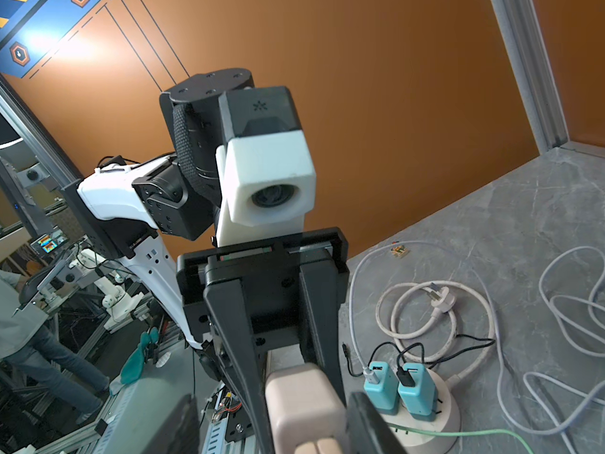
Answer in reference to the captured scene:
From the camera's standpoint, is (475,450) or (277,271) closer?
(277,271)

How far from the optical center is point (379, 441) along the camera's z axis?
0.074 meters

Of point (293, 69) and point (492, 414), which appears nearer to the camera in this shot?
point (492, 414)

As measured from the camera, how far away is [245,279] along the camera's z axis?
16.9cm

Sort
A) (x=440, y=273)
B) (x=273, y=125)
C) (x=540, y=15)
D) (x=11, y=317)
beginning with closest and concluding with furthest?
(x=273, y=125), (x=440, y=273), (x=540, y=15), (x=11, y=317)

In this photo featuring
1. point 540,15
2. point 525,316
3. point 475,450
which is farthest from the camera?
point 540,15

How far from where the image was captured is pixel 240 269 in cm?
16.9

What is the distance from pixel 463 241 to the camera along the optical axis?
64.0 centimetres

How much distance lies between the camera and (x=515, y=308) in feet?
1.554

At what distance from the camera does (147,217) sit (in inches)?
12.65

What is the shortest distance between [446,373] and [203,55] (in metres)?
0.715

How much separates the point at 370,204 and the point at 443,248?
21.6 cm

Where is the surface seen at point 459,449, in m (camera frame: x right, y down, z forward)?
(0.170, 0.230, 0.371)

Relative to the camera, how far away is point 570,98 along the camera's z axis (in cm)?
69.4

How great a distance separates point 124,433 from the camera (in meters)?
0.708

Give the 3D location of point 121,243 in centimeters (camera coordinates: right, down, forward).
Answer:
(-27.3, 2.3, 45.4)

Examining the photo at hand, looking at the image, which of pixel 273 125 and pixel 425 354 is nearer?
pixel 273 125

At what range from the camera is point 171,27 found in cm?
66.0

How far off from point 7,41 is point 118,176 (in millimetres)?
639

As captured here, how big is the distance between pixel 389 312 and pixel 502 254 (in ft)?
0.672

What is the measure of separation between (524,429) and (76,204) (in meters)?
0.577

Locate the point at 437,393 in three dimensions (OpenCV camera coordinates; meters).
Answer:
(0.157, 0.185, 0.397)

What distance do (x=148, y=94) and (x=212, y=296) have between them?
0.711m
